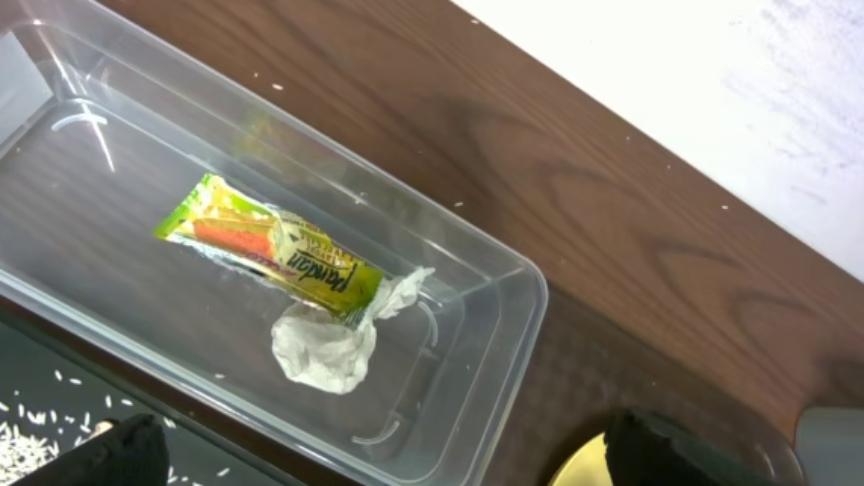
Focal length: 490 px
Input: Along the gripper's pointing direction, would the white tissue lie beyond a 20 centimetres advance? (yes/no)
Output: no
Input: How far is the snack wrapper beyond where the jaws currently end, along the gripper axis, in cm? No need to be exact. Tell me briefly.
Output: About 21 centimetres along the axis.
Input: teleop check: sideways distance from claw to the white tissue, in cm? No need to be exact. Tell me briefly.
Output: 3 centimetres left or so.
